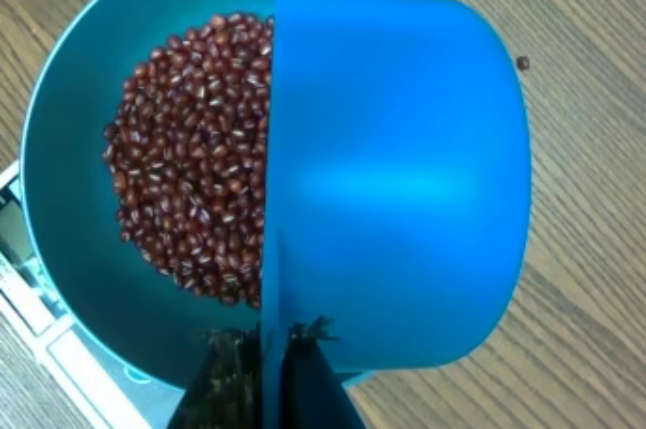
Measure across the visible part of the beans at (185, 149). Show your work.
Real span: about 10.9 cm
Opposite edges: (179, 285), (191, 29)
Span in pixels = sqrt((191 - 179)^2 + (285 - 29)^2) = 256 px
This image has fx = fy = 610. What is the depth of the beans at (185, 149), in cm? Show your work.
Distance = focal length * real span / span in pixels = 610 * 10.9 / 256 = 26.0 cm
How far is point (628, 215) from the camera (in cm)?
31.4
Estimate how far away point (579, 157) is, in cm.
31.6
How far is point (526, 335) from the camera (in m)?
0.311
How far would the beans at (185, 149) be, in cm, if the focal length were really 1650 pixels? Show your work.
Distance = focal length * real span / span in pixels = 1650 * 10.9 / 256 = 70.3 cm
